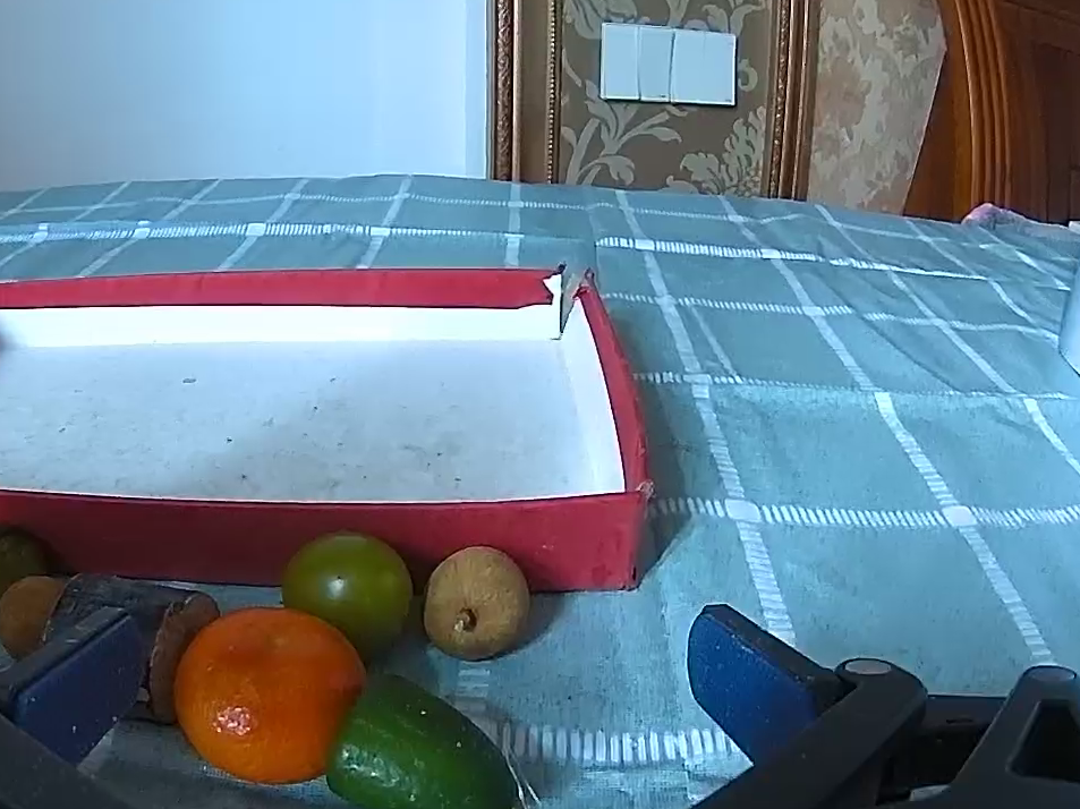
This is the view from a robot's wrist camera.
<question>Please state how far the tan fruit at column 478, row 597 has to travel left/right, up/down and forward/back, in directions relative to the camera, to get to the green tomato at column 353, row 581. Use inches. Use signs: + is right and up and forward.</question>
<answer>[-1.2, 0.2, -0.2]</answer>
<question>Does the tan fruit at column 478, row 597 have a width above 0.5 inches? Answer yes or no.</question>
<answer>yes</answer>
